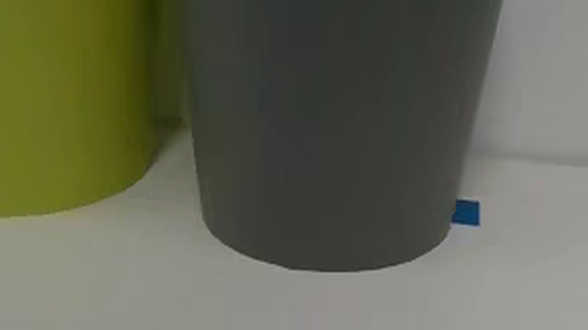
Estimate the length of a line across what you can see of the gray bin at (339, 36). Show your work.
Real size: about 16.2 cm
Edges: (187, 34), (486, 65)
Apparent size = sqrt((486 - 187)^2 + (65 - 34)^2) = 301 px
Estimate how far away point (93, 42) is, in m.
0.456
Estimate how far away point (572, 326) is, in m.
0.425
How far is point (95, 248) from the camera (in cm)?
44.9
